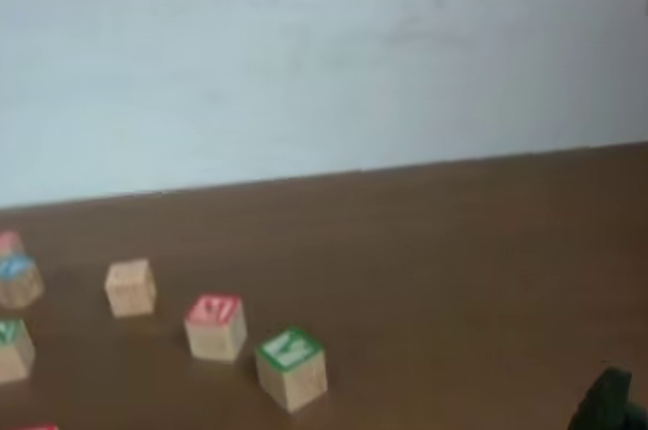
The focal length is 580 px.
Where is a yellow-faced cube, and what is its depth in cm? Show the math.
Pixel: (130, 286)
Edges: (127, 261), (134, 316)
Span in the image = √((134 - 127)² + (316 - 261)²) = 55 px
Real span ≈ 4.2 cm
Distance = focal length × real span / span in the image = 580 × 4.2 / 55 = 44.3 cm
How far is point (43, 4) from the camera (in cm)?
57.0
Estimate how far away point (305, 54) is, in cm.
57.6
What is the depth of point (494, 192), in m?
0.538
